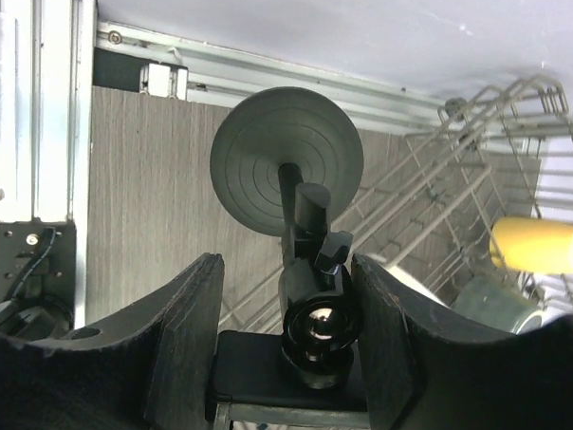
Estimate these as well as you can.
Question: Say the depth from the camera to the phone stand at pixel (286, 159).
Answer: about 0.255 metres

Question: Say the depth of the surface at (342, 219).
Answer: about 0.504 metres

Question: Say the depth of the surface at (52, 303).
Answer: about 0.369 metres

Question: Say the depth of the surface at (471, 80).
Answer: about 0.453 metres

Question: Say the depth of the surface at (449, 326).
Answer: about 0.077 metres

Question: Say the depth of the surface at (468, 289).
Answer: about 0.536 metres

